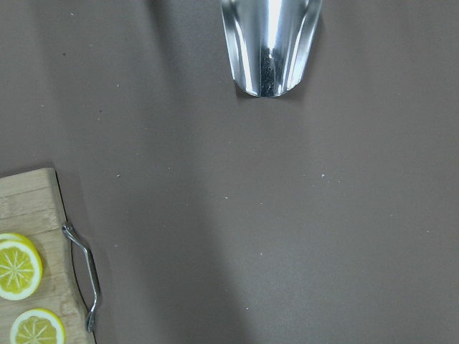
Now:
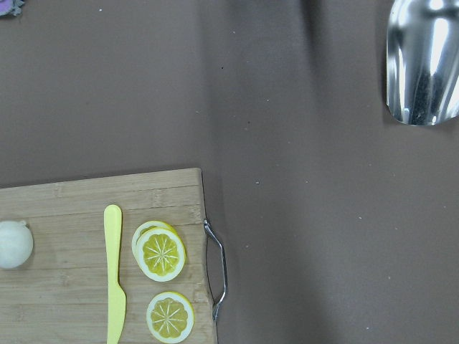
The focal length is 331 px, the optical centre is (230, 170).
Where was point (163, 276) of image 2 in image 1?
[19, 294]
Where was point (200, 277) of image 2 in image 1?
[65, 287]
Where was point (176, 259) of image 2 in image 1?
[32, 272]
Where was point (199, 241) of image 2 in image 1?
[59, 248]
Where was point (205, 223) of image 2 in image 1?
[64, 228]
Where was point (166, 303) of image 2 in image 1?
[31, 322]
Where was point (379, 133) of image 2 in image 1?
[235, 109]
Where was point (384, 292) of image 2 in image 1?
[259, 268]
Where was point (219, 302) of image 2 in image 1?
[92, 310]
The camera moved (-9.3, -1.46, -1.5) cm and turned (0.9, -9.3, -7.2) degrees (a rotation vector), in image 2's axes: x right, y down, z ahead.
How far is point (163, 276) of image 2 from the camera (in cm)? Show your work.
In image 1: (19, 294)
Lens distortion: small
Without the rotation = (19, 294) rotated by (-0.9, 9.3, 7.2) degrees = (75, 267)
Disparity in x = 75 - 163 = -88 px
Pixels from centre = 75 - 230 = -155 px
Depth = (focal length * move right - pixels from centre * move ahead) / disparity = (331 * (-9.3) - (-155) * (-1.5)) / (-88) = (-3078.3 - 232.5) / (-88) = -3310.8 / (-88) = 37.6 cm
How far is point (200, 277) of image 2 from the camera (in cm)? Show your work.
In image 1: (65, 287)
Lens distortion: small
Without the rotation = (65, 287) rotated by (-0.9, 9.3, 7.2) degrees = (114, 268)
Disparity in x = 114 - 200 = -86 px
Pixels from centre = 114 - 230 = -116 px
Depth = (focal length * move right - pixels from centre * move ahead) / disparity = (331 * (-9.3) - (-116) * (-1.5)) / (-86) = (-3078.3 - 174) / (-86) = -3252.3 / (-86) = 37.8 cm
